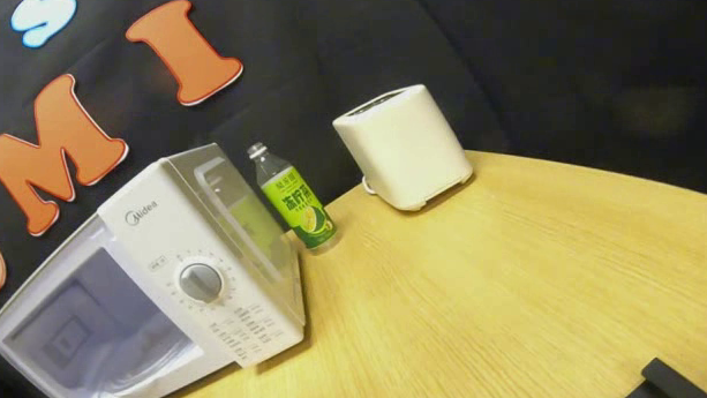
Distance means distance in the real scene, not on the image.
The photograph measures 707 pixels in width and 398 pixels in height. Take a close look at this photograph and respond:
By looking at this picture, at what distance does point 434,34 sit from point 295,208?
1.911ft

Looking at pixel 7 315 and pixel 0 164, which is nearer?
pixel 7 315

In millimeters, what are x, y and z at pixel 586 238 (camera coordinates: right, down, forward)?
(214, 28, 281)

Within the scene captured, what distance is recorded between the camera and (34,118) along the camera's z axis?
577 mm

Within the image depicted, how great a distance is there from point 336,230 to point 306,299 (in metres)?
0.158

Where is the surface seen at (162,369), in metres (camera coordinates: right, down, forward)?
(-0.245, 0.244, 0.372)

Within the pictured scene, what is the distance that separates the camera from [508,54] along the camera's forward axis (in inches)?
28.08

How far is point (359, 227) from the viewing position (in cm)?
57.6

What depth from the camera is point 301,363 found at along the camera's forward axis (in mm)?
330

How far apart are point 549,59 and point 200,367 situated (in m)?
0.904

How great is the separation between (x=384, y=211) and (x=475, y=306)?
30.9 centimetres

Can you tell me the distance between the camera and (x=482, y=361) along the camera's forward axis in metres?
0.226

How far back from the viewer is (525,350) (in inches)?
8.46

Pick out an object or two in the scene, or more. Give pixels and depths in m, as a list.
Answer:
- green-labelled bottle (291, 202): 0.533 m
- wooden table (517, 298): 0.268 m
- white toaster (403, 144): 0.448 m
- white microwave (189, 280): 0.294 m

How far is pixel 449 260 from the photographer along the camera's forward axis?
0.372 metres

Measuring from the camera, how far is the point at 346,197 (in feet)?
2.448

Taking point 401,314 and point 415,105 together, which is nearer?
point 401,314

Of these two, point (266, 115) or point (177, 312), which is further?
point (266, 115)
